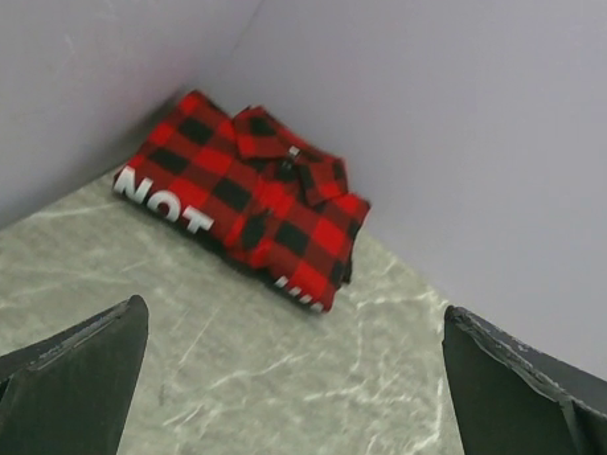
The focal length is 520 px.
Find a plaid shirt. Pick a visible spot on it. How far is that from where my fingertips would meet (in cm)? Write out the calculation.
Where the fingertips would meet: pixel (293, 315), depth ≈ 14.9 cm
Plaid shirt: pixel (270, 196), depth ≈ 59.2 cm
Forward = object depth - fingertip depth = 59.2 - 14.9 = 44.3 cm
Right of the fingertips ≈ -4.4 cm
Down from the fingertips ≈ -8.3 cm
Straight-line distance = sqrt(forward^2 + right^2 + down^2) = sqrt(44.3^2 + (-4.4)^2 + (-8.3)^2) = 45.3 cm
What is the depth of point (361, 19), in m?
0.655
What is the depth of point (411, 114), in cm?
69.1
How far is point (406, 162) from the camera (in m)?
0.724
